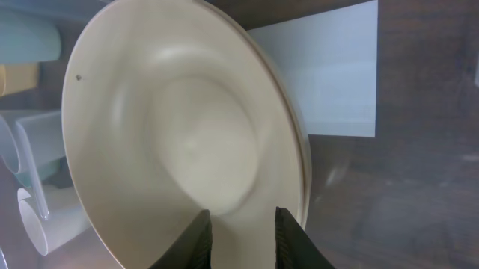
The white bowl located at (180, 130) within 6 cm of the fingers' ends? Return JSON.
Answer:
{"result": false}
